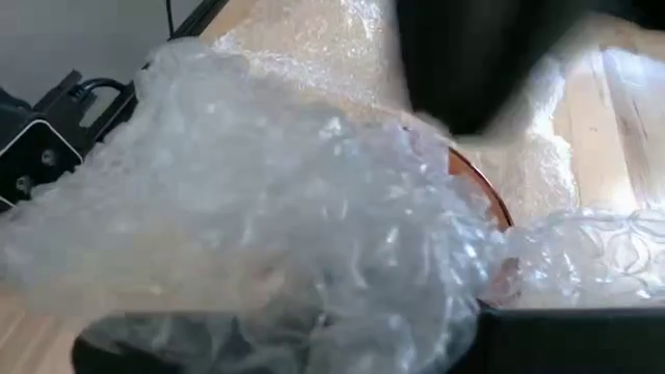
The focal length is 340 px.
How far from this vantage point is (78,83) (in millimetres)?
196

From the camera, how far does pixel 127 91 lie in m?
0.23

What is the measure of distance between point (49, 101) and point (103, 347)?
0.20 metres

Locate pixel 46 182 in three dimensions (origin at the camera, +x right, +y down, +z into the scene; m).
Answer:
(-0.152, -0.003, 0.177)

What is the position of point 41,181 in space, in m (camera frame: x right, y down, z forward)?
(-0.152, -0.004, 0.174)

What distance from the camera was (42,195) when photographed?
17.3 centimetres

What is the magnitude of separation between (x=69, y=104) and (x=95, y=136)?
0.03 m

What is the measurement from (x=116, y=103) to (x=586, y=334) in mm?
264

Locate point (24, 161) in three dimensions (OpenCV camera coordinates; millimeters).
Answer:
(-153, -13, 166)

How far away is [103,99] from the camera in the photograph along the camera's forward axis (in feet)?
0.70

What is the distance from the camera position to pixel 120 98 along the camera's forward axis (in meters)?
0.23

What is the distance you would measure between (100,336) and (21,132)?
0.609 ft

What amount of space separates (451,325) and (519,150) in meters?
0.23

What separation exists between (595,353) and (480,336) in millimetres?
13

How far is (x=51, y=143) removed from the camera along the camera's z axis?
176mm

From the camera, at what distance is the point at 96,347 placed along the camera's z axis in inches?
1.40

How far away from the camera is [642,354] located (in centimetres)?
3.8

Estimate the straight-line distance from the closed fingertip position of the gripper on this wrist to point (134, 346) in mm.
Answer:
80

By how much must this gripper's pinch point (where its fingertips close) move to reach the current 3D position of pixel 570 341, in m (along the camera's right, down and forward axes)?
(0.016, -0.002, -0.073)

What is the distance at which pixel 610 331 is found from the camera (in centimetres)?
3.6
